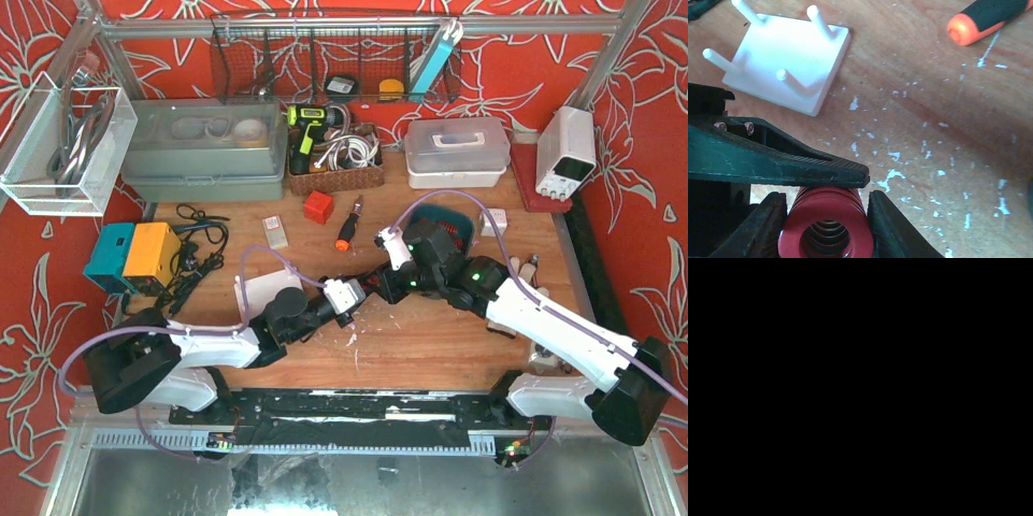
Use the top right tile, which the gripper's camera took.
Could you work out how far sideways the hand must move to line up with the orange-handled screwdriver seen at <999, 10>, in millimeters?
Approximately 166 mm right.
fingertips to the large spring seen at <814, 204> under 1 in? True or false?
True.
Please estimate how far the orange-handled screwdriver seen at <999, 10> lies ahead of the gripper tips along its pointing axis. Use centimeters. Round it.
It's 21 cm.
